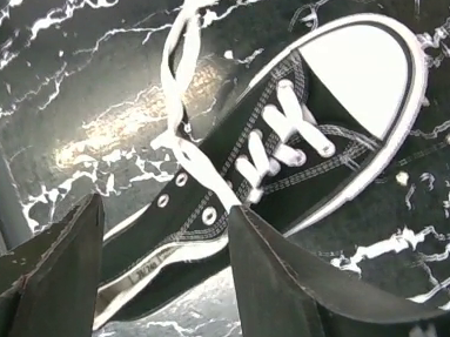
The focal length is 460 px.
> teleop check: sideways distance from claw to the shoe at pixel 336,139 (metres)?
0.097m right
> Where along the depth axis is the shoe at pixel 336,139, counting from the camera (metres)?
0.255m
